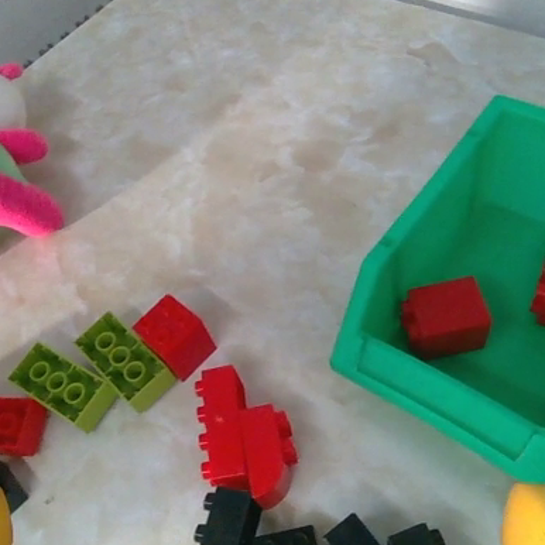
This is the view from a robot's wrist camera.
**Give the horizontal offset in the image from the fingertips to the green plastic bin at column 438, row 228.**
Approximately 4.2 in right.

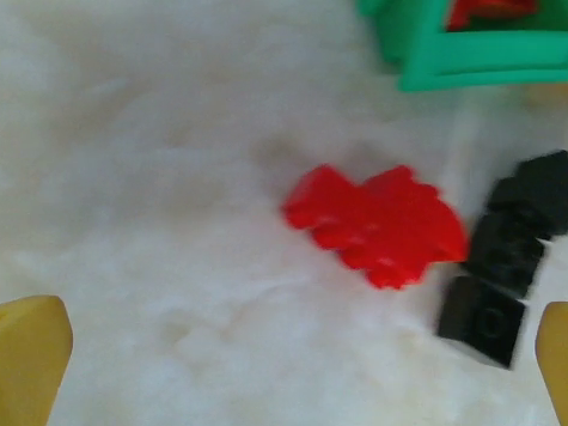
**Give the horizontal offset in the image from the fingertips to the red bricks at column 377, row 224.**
Approximately 1.2 in right.

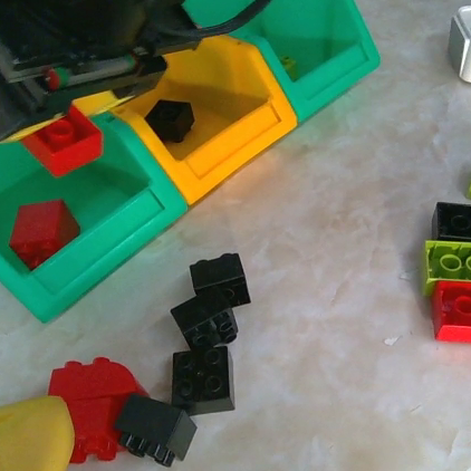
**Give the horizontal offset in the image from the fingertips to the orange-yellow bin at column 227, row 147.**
Approximately 1.8 in left.

